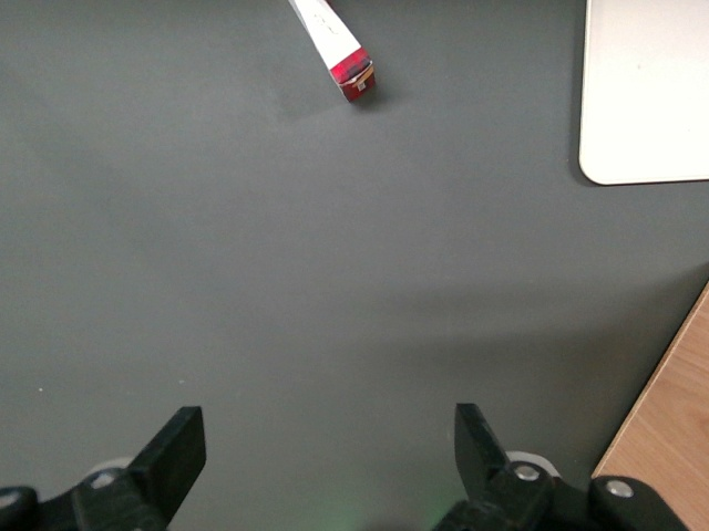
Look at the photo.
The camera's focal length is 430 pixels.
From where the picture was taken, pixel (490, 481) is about 10 centimetres away.
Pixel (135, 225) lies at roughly 57 centimetres from the camera.
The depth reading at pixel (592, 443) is 61 centimetres.
